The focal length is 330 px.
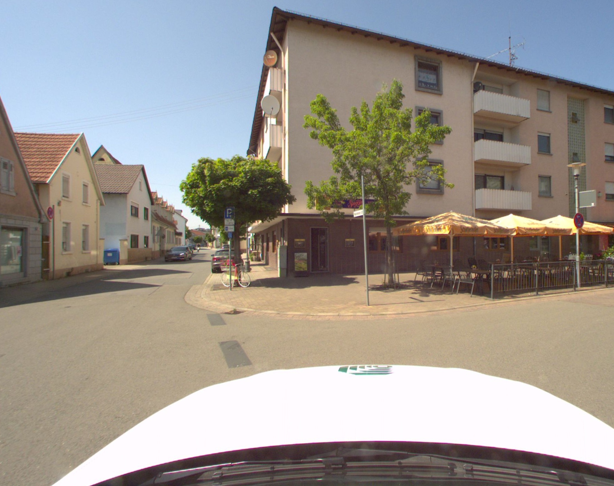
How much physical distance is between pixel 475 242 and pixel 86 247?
23.3 metres

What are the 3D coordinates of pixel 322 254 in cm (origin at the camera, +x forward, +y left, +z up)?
(1916, -104, -65)

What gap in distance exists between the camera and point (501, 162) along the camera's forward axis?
59.8 ft

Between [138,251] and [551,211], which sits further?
[138,251]

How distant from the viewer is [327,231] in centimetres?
1650

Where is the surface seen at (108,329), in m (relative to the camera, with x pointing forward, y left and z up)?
(7.22, 3.75, -1.66)

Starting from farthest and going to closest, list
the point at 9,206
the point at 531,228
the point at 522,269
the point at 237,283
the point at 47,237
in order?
the point at 47,237
the point at 9,206
the point at 237,283
the point at 531,228
the point at 522,269

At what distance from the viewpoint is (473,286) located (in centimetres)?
1148

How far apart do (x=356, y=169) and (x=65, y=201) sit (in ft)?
55.6

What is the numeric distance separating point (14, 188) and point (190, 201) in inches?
309

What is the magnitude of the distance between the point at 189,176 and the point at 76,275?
37.2ft

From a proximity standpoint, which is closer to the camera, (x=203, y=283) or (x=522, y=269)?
(x=522, y=269)

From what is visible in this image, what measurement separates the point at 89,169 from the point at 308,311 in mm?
20093

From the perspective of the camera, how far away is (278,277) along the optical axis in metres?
15.7

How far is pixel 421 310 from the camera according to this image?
316 inches

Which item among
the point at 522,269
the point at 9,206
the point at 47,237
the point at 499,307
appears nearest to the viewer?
the point at 499,307

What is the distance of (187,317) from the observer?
8.23 meters

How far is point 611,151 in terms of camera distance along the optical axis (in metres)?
20.8

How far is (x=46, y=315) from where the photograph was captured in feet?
30.3

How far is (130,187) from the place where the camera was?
31.8 meters

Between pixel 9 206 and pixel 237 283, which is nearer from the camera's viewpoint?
pixel 237 283

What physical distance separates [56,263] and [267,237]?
39.2ft

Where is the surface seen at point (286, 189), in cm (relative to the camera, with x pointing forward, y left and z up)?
(1339, 71, 210)
